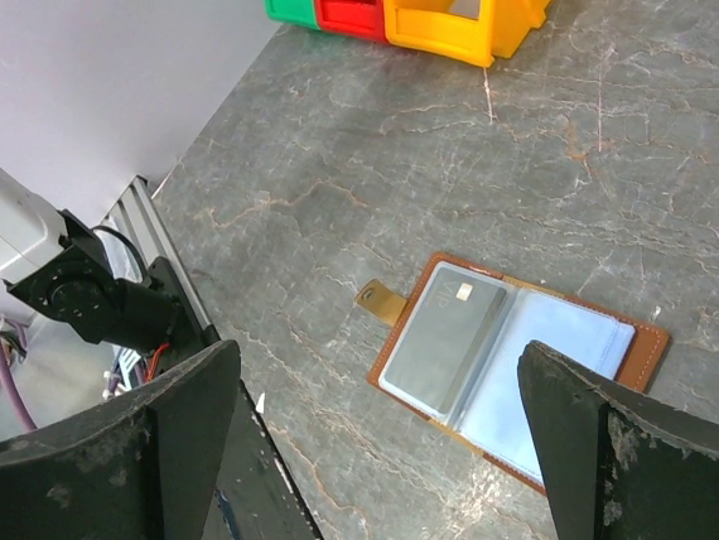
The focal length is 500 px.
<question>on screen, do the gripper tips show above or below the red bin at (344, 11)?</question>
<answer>In the image, the gripper tips are below the red bin at (344, 11).</answer>
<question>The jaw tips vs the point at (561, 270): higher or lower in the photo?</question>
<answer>The jaw tips are lower in the photo.</answer>
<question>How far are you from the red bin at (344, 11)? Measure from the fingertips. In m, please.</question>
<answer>0.43 m from the fingertips.</answer>
